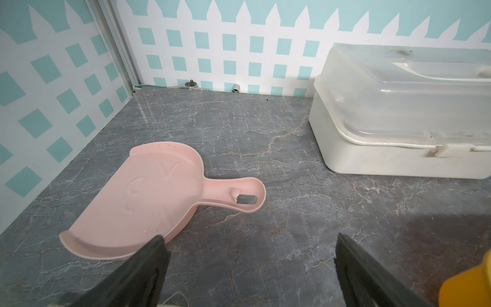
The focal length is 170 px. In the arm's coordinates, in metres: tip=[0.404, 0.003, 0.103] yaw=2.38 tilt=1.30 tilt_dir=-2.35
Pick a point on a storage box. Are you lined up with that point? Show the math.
Storage box: pixel (399, 118)
Spot straight below the gripper: (243, 287)
Error right in the picture ≈ 0.166 m
Error up in the picture ≈ 0.121 m
Picture right, in the arm's axes = (cos(yaw), sin(yaw)) = (cos(2.38), sin(2.38)) = (-0.724, 0.690)
Picture up, in the arm's axes = (-sin(yaw), cos(yaw)) = (-0.690, -0.724)
Move = error right × picture right + error up × picture up = 0.166 × (-0.724, 0.690) + 0.121 × (-0.690, -0.724) = (-0.204, 0.027) m
New position = tip + move = (0.404, 0.003) + (-0.204, 0.027) = (0.200, 0.030) m
Distance to move = √((-0.204)² + 0.027²) = 0.206 m
Lined up (within 0.02 m)? 0.206 ≥ 0.02, so no
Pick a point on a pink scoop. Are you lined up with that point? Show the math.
Pink scoop: pixel (149, 199)
Spot straight below the gripper: (243, 287)
Error right in the picture ≈ -0.113 m
Error up in the picture ≈ 0.076 m
Picture right, in the arm's axes = (cos(yaw), sin(yaw)) = (cos(2.38), sin(2.38)) = (-0.724, 0.690)
Picture up, in the arm's axes = (-sin(yaw), cos(yaw)) = (-0.690, -0.724)
Move = error right × picture right + error up × picture up = -0.113 × (-0.724, 0.690) + 0.076 × (-0.690, -0.724) = (0.029, -0.133) m
New position = tip + move = (0.404, 0.003) + (0.029, -0.133) = (0.433, -0.130) m
Distance to move = √(0.029² + (-0.133)²) = 0.136 m
Lined up (within 0.02 m)? 0.136 ≥ 0.02, so no
